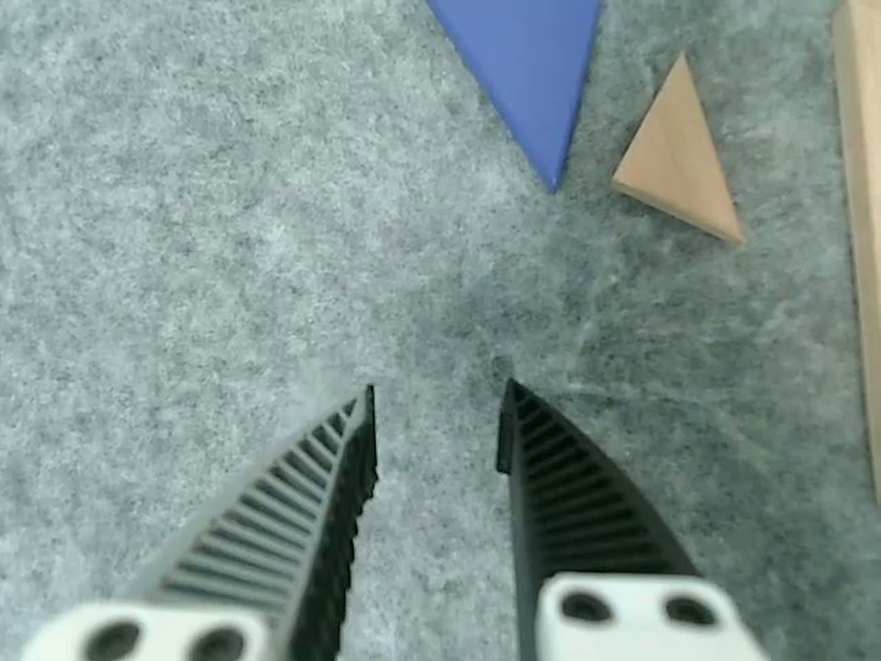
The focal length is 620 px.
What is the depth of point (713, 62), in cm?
15.0
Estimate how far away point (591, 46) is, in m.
0.15
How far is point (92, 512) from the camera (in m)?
0.16
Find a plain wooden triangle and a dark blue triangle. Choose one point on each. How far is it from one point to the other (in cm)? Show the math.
Plain wooden triangle: pixel (682, 157), depth ≈ 14.3 cm
Dark blue triangle: pixel (530, 62), depth ≈ 14.7 cm
Offset in the image plane ≈ 4.1 cm
Depth offset = 14.7 − 14.3 = 0.4 cm
Straight-line distance = √(offset in the image plane² + depth offset²) = √(4.1² + 0.4²) = 4.1 cm
